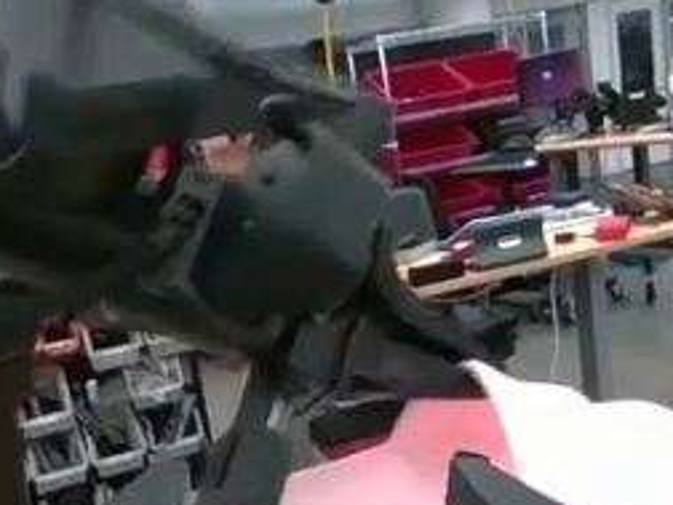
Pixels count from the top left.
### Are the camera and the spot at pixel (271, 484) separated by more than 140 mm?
Yes

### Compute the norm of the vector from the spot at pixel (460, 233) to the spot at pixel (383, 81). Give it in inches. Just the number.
101.2

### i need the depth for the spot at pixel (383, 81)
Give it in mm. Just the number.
5147

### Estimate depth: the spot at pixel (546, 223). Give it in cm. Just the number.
283.5

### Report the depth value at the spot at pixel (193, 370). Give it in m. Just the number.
2.383

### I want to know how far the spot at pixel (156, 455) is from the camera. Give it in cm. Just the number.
235.1

